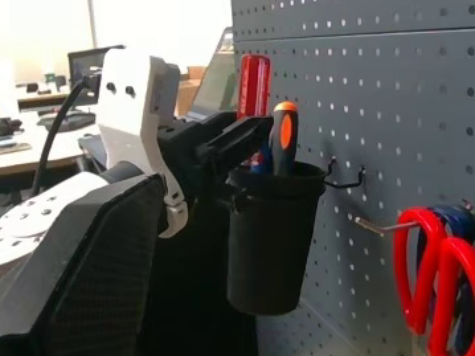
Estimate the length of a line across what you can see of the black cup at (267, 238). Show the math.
Physical size ≈ 6.6 cm
Opposite edges: (229, 238), (310, 239)
Apparent size = √((310 - 229)² + (239 - 238)²) = 81 px
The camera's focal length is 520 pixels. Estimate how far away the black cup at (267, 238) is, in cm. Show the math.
Distance from the camera = focal length · physical size / apparent size = 520 · 6.6 / 81 = 42.4 cm
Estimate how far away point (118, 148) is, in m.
0.32
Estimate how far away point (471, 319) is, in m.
0.28
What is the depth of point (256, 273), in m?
0.42
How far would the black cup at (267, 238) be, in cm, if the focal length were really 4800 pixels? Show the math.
Distance from the camera = focal length · physical size / apparent size = 4800 · 6.6 / 81 = 391.1 cm
